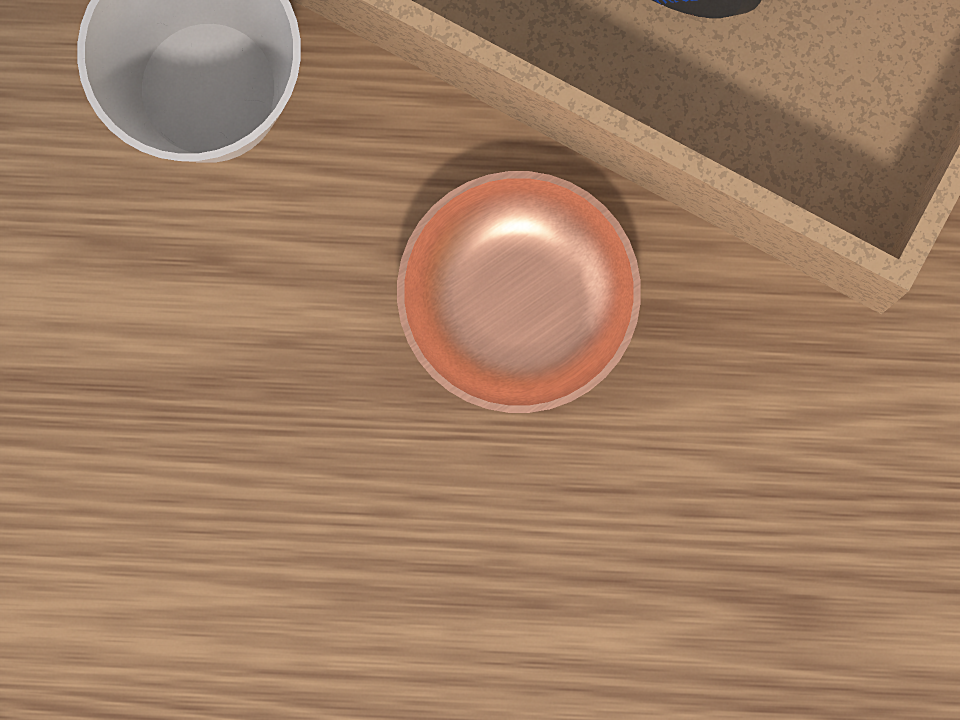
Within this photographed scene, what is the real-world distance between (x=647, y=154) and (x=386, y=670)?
241 millimetres

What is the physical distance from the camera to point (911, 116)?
114.4 centimetres

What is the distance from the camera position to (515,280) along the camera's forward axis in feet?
3.728

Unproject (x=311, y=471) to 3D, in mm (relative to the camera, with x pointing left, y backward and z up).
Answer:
(71, -1132, -47)

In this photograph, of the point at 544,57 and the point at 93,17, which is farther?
the point at 544,57

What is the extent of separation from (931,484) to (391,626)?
0.234 m

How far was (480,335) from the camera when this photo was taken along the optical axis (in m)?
1.134

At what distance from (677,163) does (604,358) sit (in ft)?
0.311

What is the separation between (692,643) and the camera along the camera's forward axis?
1.124m

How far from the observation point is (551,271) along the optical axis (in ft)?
3.729

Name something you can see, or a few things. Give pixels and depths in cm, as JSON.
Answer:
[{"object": "bowl", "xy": [518, 291], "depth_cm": 113.6}]

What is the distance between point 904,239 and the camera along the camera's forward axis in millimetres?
1094

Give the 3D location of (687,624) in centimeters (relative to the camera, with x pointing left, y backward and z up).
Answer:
(-8.7, -112.5, -11.0)

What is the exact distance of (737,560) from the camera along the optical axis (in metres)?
1.127

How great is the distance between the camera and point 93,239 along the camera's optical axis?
1.143 meters

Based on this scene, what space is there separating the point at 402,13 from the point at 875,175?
0.714 feet

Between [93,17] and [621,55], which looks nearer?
[93,17]
